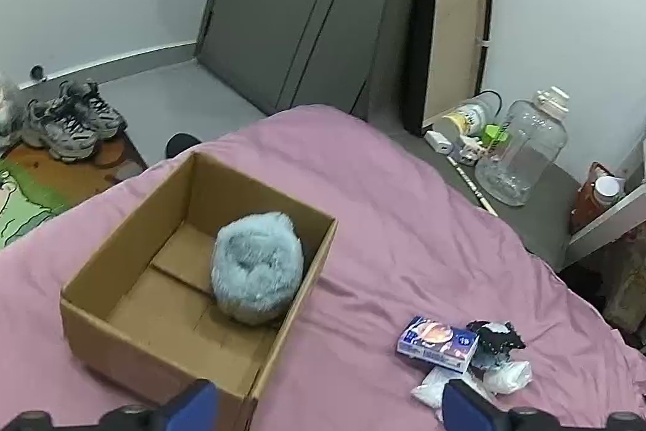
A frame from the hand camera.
**Question:** Compared with panning left, does panning the camera right carry less or more chance of the cardboard box at column 142, row 318 blocking the middle of the view?
A) less
B) more
**Answer:** A)

**Question:** Suppose the picture is shown in a mirror. Does the cardboard box at column 142, row 318 then appear on the right?
A) yes
B) no
**Answer:** A)

